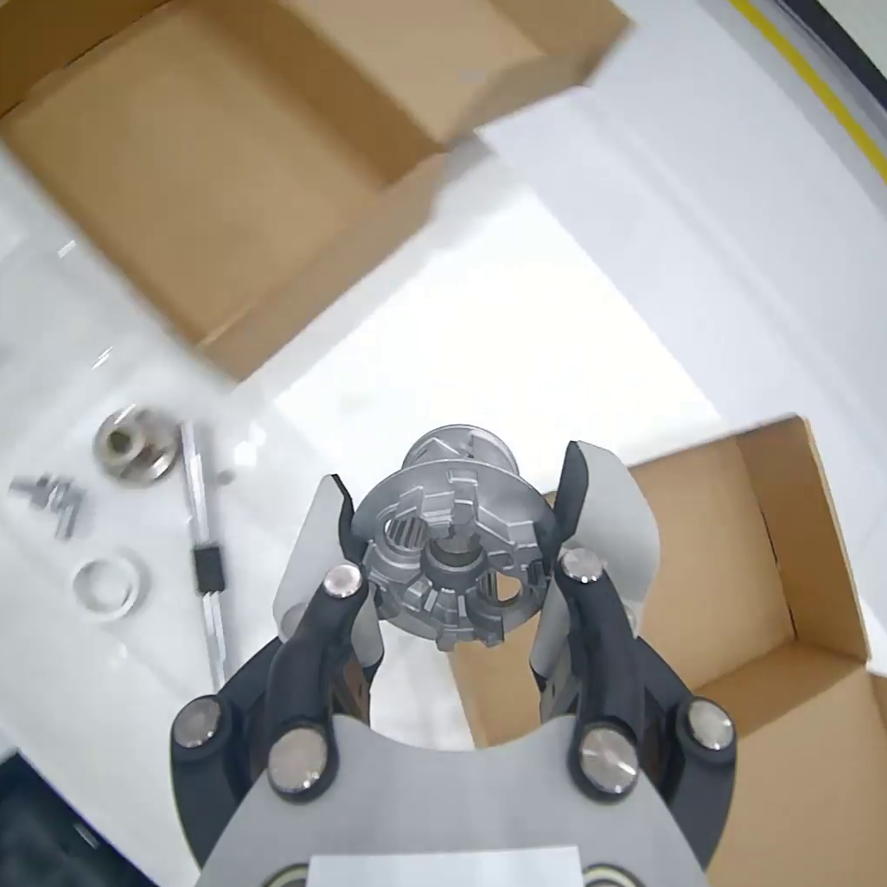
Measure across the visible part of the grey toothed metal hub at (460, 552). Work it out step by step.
Physical size: about 5.6 cm
Opposite edges: (397, 472), (518, 626)
Size in the image = sqrt((518 - 397)^2 + (626 - 472)^2) = 196 px
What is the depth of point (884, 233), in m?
1.183
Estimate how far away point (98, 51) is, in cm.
31.2
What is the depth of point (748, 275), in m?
1.093
